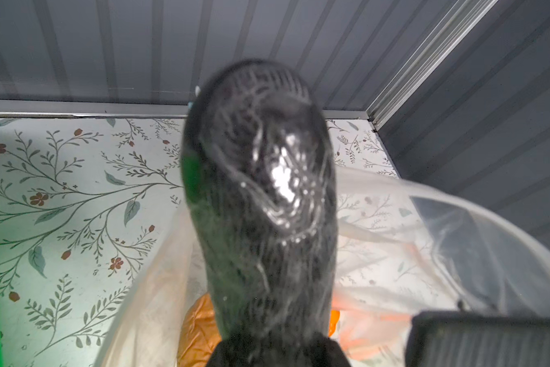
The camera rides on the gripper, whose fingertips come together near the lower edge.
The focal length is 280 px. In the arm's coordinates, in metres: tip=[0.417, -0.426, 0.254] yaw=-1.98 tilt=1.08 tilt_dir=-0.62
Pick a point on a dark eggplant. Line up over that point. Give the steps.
Dark eggplant: at (260, 218)
Spot straight below the gripper: (273, 359)
Offset right in the picture ≈ -0.020 m
Offset up in the picture ≈ 0.024 m
Picture right, in the arm's axes = (cos(yaw), sin(yaw)) = (cos(-1.98), sin(-1.98)) = (-0.398, -0.917)
Picture up, in the arm's axes = (-sin(yaw), cos(yaw)) = (0.917, -0.398)
Move = offset right × picture right + offset up × picture up = -0.020 × (-0.398, -0.917) + 0.024 × (0.917, -0.398) = (0.030, 0.009) m
New position = tip + move = (0.417, -0.426) + (0.030, 0.009) = (0.447, -0.417) m
Length of the move = √(0.030² + 0.009²) = 0.031 m
Lined up before the move (within 0.02 m)? 0.031 ≥ 0.02, so no
